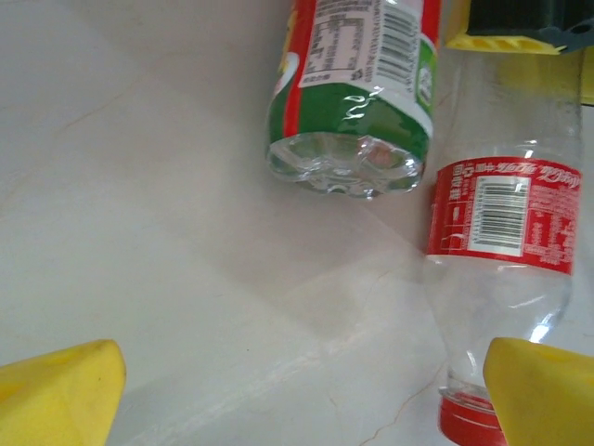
Query: In this frame rotated by 180 degrees, is the red-labelled bottle at (501, 218) to the left or right of the green-labelled bottle at (355, 88)?
Result: left
Query: If a cursor that belongs on the green-labelled bottle at (355, 88) sat on the red-labelled bottle at (501, 218) instead, which way would it be off, left or right?
Result: right
